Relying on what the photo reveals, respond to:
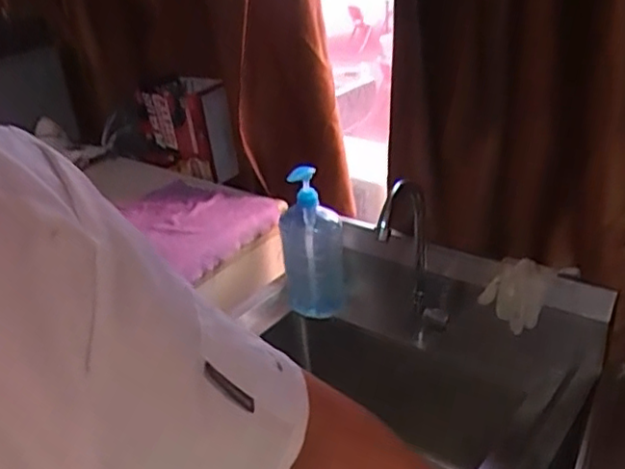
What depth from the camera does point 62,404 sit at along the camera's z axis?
0.250 m

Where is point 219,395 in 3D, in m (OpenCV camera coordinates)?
(-0.051, 0.088, 0.347)

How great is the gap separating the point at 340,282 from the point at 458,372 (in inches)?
10.16

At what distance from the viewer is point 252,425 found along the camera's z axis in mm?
368

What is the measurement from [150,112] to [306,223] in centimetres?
59.0

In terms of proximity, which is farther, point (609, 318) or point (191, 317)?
point (609, 318)

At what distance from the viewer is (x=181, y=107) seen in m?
1.465

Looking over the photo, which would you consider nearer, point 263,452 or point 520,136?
point 263,452

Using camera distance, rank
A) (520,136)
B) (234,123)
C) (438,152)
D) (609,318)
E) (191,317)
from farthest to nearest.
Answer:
(234,123), (438,152), (520,136), (609,318), (191,317)

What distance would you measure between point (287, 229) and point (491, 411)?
0.460m

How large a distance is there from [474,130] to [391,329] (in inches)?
14.99

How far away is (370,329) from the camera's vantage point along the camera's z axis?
1.119 metres

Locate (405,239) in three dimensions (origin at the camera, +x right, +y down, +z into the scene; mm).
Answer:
(157, 8, 1065)

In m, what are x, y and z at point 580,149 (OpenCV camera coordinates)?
(0.411, -0.130, 0.975)

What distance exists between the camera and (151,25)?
1.543 m

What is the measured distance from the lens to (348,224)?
1.135 meters

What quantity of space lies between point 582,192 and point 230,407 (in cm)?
87.5

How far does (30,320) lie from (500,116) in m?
0.947

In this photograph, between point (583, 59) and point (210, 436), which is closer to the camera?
point (210, 436)

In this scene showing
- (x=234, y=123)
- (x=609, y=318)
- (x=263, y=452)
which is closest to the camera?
(x=263, y=452)

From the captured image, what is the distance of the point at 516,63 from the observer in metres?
0.920

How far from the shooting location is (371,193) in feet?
5.192

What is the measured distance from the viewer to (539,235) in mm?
1201
